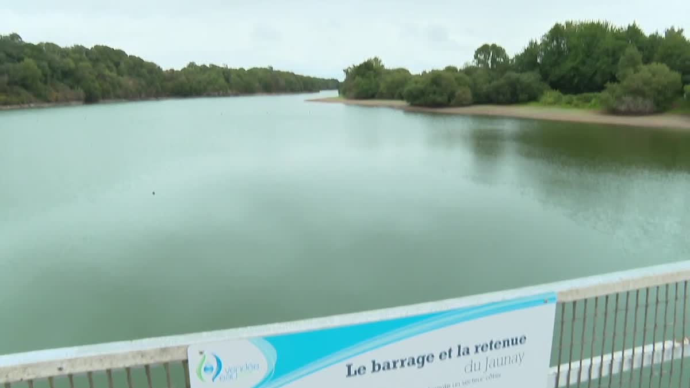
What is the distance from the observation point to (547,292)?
1.79 m

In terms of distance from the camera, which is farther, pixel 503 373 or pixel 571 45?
pixel 571 45

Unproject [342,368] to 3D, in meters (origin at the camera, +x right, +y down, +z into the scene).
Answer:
(-0.01, 0.52, 1.61)

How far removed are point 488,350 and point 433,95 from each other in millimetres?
45957

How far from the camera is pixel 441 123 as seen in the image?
110ft

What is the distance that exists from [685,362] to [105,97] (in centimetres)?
7880

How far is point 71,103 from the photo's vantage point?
65625mm

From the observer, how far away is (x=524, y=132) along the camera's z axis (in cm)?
2716

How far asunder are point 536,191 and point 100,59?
7915 centimetres

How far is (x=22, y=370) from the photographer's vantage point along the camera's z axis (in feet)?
4.78

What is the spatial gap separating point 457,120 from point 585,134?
10476mm

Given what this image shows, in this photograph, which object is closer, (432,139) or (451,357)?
(451,357)

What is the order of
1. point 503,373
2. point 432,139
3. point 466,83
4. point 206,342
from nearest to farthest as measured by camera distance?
1. point 206,342
2. point 503,373
3. point 432,139
4. point 466,83

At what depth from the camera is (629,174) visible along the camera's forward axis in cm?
1549

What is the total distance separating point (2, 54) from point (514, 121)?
56.9 meters

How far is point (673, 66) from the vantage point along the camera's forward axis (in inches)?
1296

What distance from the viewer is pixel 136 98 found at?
7994 cm

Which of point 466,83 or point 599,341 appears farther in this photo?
point 466,83

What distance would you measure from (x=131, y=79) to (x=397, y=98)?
1694 inches

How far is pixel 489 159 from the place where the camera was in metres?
18.7

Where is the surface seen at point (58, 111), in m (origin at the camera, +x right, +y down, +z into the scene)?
(-27.76, -8.01, 52.31)

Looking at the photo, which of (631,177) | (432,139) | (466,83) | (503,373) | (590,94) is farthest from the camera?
(466,83)

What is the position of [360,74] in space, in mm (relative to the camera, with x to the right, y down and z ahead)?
(2105, -15881, 71750)
